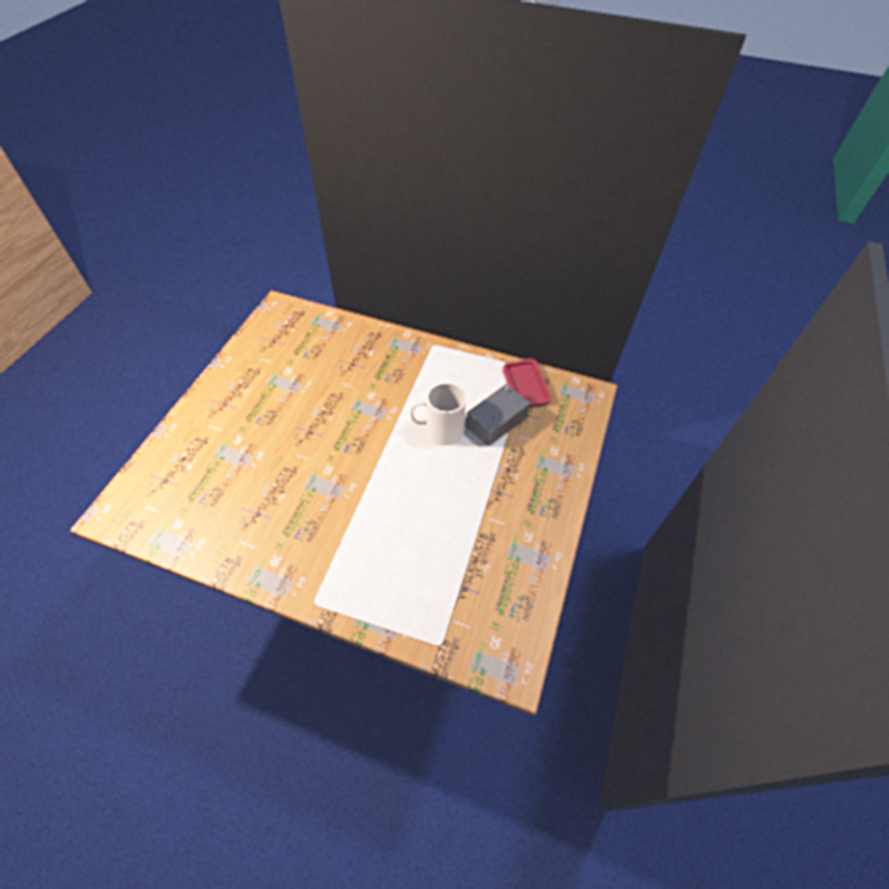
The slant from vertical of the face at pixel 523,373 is 88°.
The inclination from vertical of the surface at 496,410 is 90°.
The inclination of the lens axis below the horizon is 55°.
